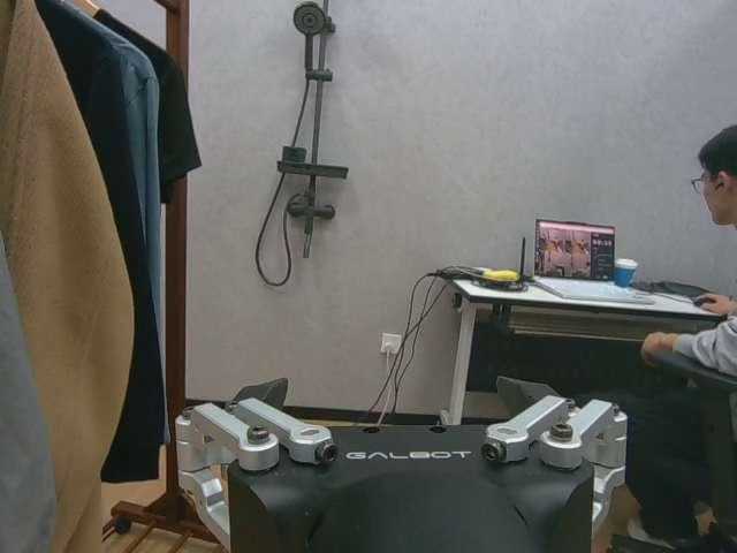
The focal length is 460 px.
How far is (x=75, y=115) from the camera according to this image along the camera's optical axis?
47.3cm

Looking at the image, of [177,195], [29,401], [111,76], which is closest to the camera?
[29,401]

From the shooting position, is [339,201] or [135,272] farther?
[339,201]

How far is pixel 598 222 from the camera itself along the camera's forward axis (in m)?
1.966

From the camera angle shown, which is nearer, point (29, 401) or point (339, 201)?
point (29, 401)

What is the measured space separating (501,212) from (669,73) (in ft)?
2.907

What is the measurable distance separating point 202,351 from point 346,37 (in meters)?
1.438

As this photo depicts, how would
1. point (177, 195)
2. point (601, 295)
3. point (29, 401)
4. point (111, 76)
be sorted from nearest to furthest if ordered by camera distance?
point (29, 401), point (111, 76), point (177, 195), point (601, 295)

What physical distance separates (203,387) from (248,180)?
0.932m

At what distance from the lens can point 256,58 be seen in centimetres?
178.1

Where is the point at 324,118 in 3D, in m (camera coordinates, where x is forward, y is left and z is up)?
(1.837, 0.189, 0.668)

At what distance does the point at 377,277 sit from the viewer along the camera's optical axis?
196.6 cm

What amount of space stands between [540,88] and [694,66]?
2.126ft

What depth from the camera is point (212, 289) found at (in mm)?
1939

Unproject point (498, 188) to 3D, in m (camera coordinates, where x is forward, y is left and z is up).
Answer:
(1.922, -0.538, 0.401)

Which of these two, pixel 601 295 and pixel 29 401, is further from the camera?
pixel 601 295

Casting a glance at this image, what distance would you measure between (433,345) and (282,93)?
48.39 inches

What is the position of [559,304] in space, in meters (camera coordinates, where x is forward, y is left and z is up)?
(1.492, -0.619, -0.071)

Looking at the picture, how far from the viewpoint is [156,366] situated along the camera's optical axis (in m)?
0.634

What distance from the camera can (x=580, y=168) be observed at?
1.921m

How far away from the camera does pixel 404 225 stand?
1931mm

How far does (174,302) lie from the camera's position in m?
1.135

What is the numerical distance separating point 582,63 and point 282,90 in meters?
1.222
